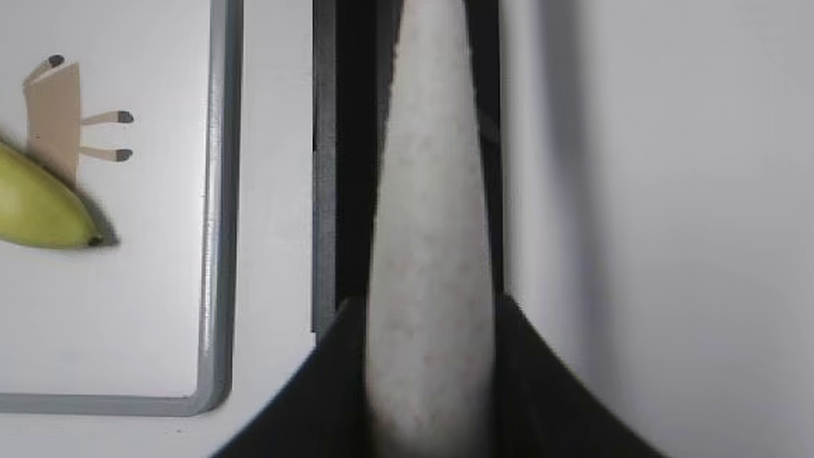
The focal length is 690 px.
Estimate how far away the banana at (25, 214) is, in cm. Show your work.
Physical size ~ 2.9 cm
Opposite edges: (10, 241), (50, 175)
Apparent size = sqrt((50 - 10)**2 + (241 - 175)**2) = 77 px
Distance = focal length * physical size / apparent size = 690 * 2.9 / 77 = 26.0 cm
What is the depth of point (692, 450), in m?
0.273
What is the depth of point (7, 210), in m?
0.260
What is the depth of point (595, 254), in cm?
28.1
